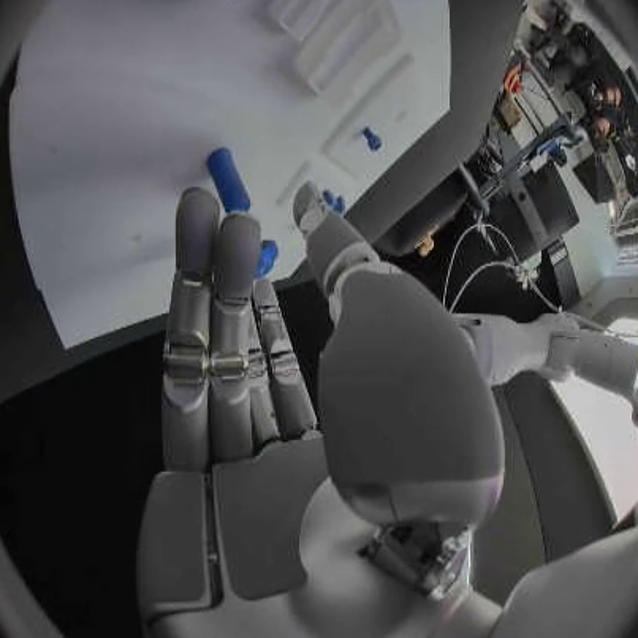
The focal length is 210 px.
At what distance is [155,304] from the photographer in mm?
208

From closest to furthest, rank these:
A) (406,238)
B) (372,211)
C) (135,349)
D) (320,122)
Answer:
(320,122) < (135,349) < (372,211) < (406,238)

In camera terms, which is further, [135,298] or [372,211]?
[372,211]

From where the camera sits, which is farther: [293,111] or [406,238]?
[406,238]

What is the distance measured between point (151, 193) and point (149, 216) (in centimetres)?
1.8

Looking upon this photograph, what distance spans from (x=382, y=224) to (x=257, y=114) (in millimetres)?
543

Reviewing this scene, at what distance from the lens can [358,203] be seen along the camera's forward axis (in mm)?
369

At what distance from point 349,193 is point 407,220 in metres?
1.259

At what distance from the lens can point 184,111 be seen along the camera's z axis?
0.083 m

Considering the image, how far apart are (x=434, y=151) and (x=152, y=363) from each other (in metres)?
0.576

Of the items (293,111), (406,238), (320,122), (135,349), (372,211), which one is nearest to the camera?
(293,111)

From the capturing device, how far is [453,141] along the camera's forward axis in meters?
0.340

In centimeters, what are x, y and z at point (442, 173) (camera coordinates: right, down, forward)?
(35.6, -33.4, 49.8)

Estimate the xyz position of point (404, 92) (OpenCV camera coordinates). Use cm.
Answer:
(8.6, -18.2, 15.7)

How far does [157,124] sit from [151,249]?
9.5 centimetres

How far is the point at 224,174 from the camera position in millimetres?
110

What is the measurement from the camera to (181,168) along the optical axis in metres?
0.112

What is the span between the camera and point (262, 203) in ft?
0.656

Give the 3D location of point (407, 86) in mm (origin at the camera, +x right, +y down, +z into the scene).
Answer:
(87, -183, 150)

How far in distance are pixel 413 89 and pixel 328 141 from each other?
0.107 meters

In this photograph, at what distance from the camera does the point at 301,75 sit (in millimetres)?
105

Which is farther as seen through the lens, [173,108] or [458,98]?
[458,98]

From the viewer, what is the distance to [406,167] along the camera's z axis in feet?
1.101
